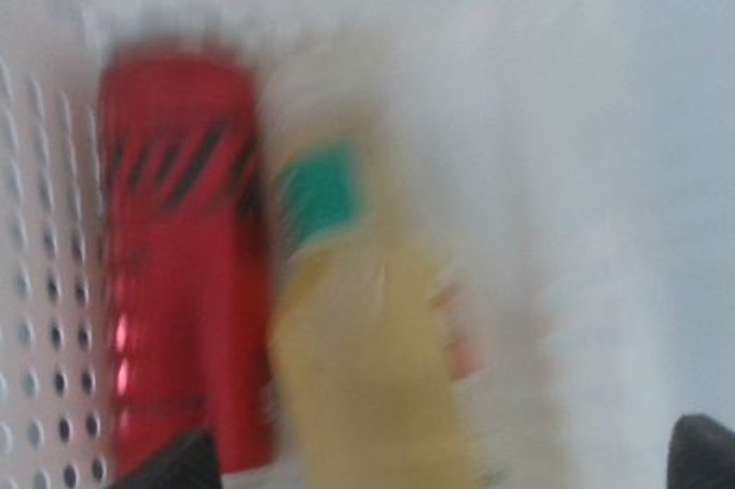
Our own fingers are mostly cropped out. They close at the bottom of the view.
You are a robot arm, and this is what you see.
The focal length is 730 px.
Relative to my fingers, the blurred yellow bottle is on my left.
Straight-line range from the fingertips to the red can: 6 inches.
